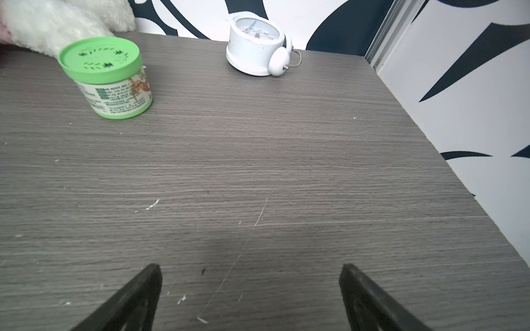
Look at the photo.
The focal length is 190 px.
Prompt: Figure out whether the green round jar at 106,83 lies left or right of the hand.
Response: Left

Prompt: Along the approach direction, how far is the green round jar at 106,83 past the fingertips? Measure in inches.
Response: 4.8 in

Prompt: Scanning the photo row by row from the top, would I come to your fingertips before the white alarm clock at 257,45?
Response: No

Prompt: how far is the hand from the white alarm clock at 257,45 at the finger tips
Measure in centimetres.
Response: 26.0 cm

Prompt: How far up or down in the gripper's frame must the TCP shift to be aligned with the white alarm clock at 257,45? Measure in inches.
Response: 4.4 in up

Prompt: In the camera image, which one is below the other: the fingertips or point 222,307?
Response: Point 222,307

